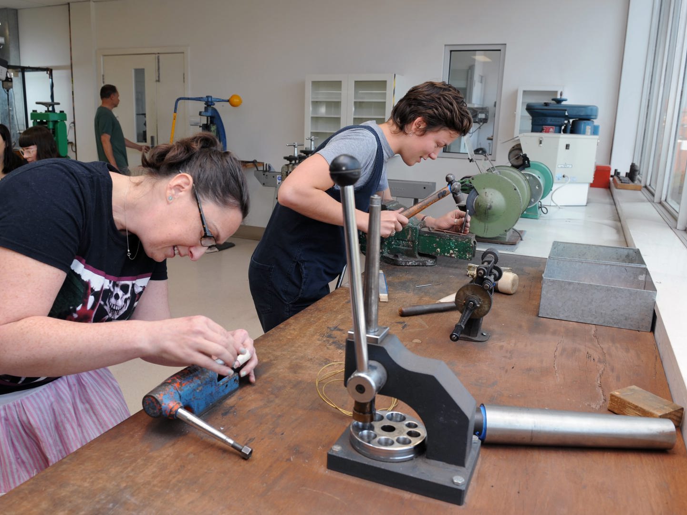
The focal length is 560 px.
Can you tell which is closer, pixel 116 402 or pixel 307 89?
pixel 116 402

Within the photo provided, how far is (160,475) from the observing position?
0.76 metres

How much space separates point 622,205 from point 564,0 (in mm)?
2493

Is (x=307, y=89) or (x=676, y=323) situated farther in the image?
(x=307, y=89)

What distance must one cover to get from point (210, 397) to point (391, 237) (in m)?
1.26

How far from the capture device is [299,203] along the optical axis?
4.98 feet

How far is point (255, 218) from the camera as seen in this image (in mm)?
6381

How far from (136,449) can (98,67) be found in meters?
6.87

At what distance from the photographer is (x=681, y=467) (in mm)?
864

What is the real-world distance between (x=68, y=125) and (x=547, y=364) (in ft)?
23.4

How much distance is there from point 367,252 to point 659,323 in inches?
38.1

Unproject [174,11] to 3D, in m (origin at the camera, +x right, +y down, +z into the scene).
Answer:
(-1.89, -2.76, 6.16)

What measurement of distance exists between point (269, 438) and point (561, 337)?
0.83 meters

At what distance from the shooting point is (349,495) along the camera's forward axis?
75 cm

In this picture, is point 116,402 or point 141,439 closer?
point 141,439

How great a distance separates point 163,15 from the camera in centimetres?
622

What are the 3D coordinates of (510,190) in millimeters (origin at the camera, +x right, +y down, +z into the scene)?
(634, -257, 2165)

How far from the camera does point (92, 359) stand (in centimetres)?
84

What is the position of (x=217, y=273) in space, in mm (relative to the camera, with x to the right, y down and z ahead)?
(-1097, 143, 4793)

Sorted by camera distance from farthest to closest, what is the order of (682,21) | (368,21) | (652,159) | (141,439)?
(368,21), (652,159), (682,21), (141,439)

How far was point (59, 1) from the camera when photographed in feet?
21.4

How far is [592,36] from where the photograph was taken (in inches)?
187

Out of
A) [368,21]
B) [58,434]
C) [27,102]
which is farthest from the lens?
[27,102]
